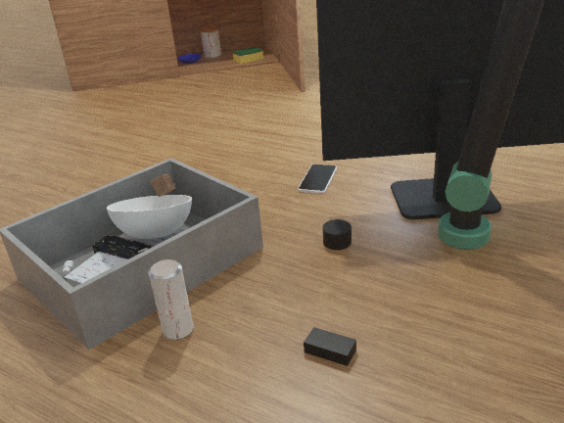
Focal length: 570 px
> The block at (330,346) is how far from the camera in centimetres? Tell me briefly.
I'd estimate 88.9 cm.
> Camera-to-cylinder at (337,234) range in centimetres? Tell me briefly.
I'd estimate 113.6 cm.
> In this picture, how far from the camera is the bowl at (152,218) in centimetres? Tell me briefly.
109.7 cm, roughly.
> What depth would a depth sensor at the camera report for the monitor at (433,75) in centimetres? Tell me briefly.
About 115.5 cm from the camera.
